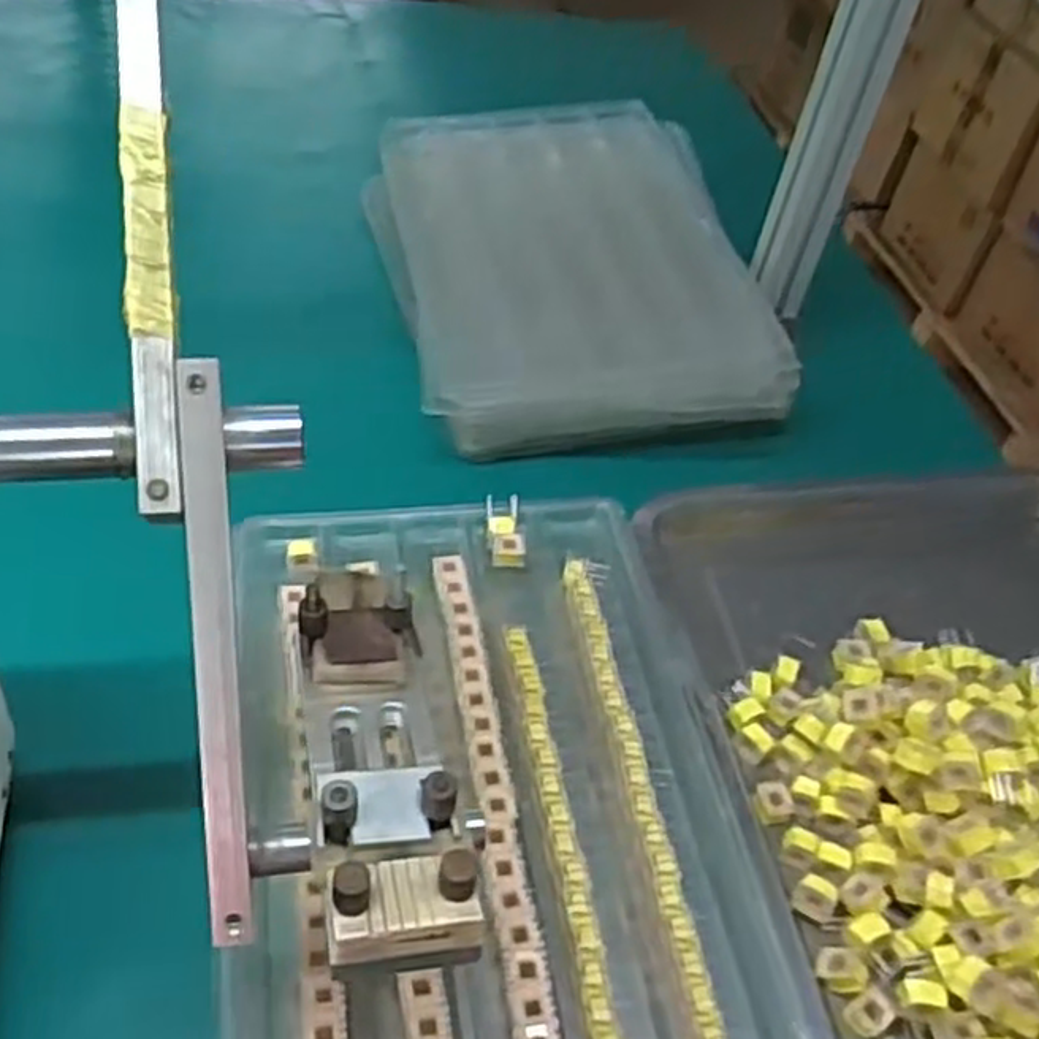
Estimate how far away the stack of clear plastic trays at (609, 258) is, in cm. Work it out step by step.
Edge pixels: (386, 127), (789, 411)
Actual span ≈ 33.7 cm
Span in pixels = √((789 - 386)² + (411 - 127)²) = 493 px
Focal length ≈ 1040 px
Distance = focal length · actual span / span in pixels = 1040 · 33.7 / 493 = 71.1 cm
